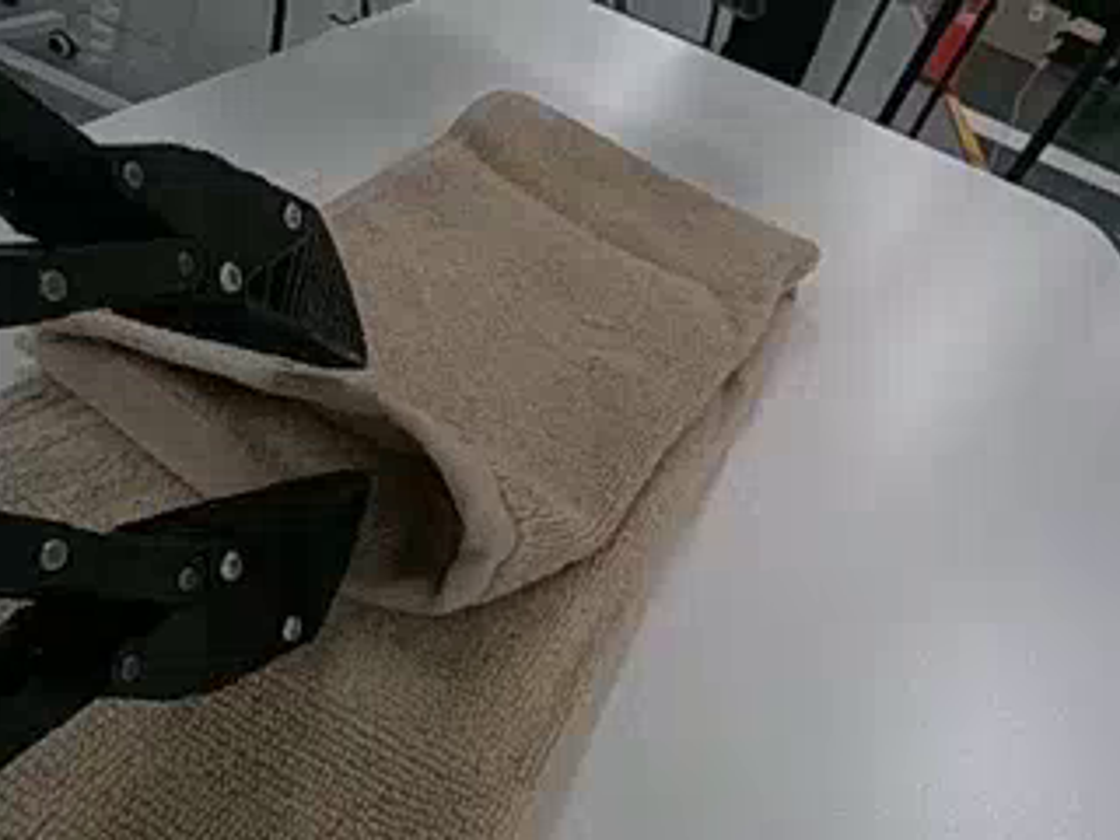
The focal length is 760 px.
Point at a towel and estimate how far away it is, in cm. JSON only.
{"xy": [572, 288], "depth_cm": 29.6}
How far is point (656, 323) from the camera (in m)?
0.292
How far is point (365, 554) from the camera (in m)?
0.187
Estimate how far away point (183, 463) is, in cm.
19.0
